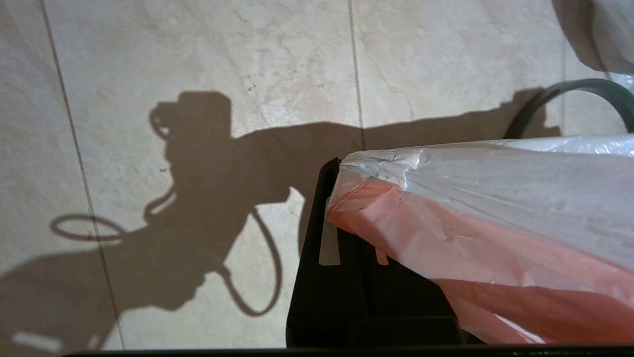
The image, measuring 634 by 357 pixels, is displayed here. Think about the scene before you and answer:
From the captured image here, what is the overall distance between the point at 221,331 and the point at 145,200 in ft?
0.591

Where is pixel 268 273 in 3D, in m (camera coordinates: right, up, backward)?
(-0.059, -0.110, -0.392)

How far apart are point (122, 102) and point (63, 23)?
0.282ft

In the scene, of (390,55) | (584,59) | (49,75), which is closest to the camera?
(49,75)

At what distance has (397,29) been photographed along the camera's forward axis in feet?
1.262

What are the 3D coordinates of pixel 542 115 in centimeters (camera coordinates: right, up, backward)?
(31.6, 9.6, -44.9)

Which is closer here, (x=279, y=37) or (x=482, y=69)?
(x=279, y=37)

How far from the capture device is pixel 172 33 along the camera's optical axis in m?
0.332

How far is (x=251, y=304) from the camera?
1.287 feet

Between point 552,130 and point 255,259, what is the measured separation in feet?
1.465

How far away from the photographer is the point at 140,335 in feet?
1.205

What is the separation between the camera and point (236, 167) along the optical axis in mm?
366

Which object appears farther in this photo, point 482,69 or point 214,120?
point 482,69

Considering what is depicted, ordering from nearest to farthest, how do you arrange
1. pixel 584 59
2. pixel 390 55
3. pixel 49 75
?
1. pixel 49 75
2. pixel 390 55
3. pixel 584 59

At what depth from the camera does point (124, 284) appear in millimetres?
357

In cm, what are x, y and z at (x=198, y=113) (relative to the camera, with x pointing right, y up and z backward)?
(-12.9, 7.5, -34.9)

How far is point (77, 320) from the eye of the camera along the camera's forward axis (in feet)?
1.150

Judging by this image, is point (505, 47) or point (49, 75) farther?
point (505, 47)

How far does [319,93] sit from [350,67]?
0.050m

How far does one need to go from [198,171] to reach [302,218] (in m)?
0.131

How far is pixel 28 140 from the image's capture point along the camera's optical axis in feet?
1.044

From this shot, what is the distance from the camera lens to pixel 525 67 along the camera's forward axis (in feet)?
1.417

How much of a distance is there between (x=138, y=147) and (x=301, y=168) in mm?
177
